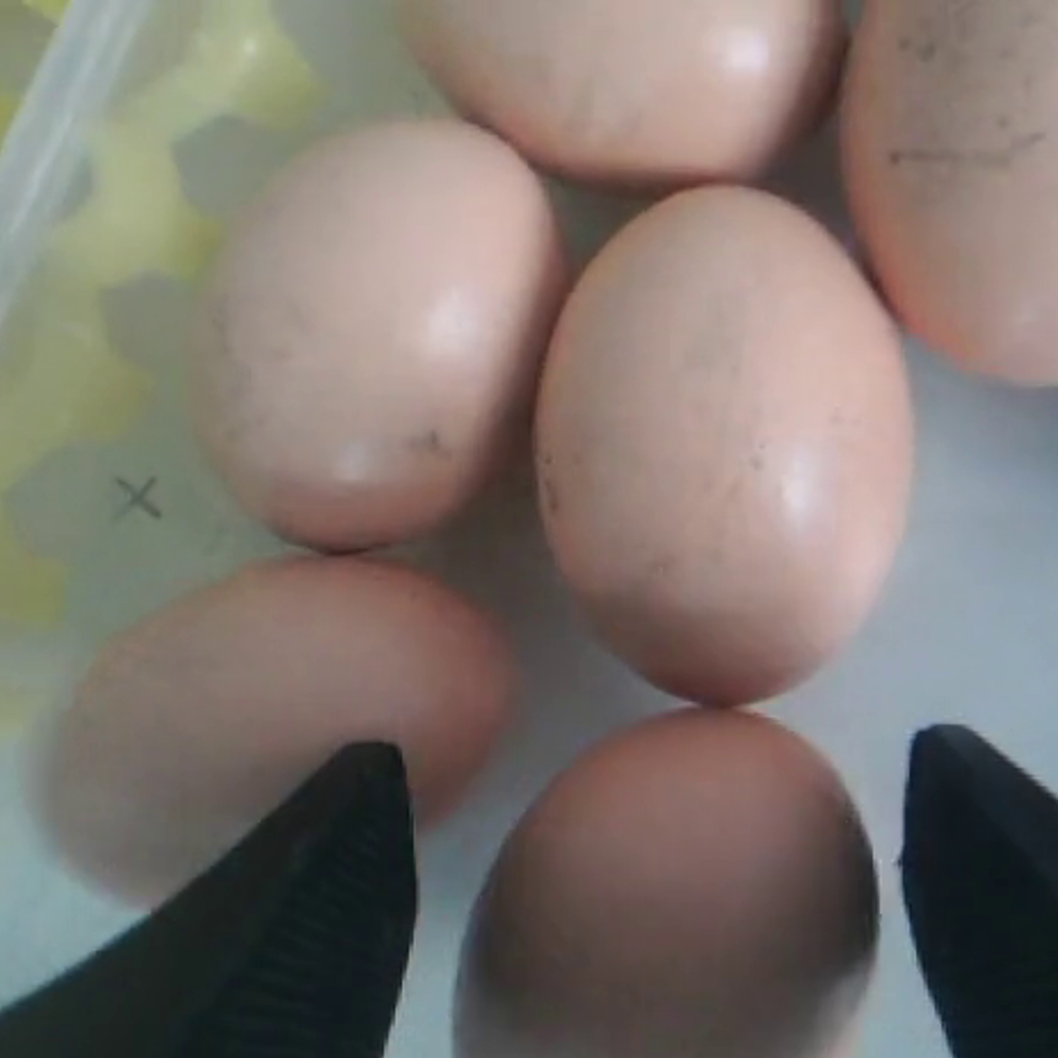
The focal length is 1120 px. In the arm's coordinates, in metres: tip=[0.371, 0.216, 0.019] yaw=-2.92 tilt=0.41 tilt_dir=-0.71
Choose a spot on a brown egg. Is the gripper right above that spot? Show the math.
Brown egg: at (672, 942)
Spot straight below the gripper: (655, 819)
Offset right in the picture ≈ 0.006 m
Offset up in the picture ≈ -0.004 m
Picture right, in the arm's axes = (cos(yaw), sin(yaw)) = (cos(-2.92), sin(-2.92)) = (-0.976, -0.220)
Picture up, in the arm's axes = (-sin(yaw), cos(yaw)) = (0.220, -0.976)
Move = offset right * picture right + offset up * picture up = 0.006 * (-0.976, -0.220) + (-0.004) * (0.220, -0.976) = (-0.007, 0.003) m
Goal = tip + move = (0.371, 0.216) + (-0.007, 0.003) = (0.364, 0.219) m
Distance to move = sqrt((-0.007)^2 + 0.003^2) = 0.008 m
Lined up (within 0.02 m)? 0.008 < 0.02, so yes
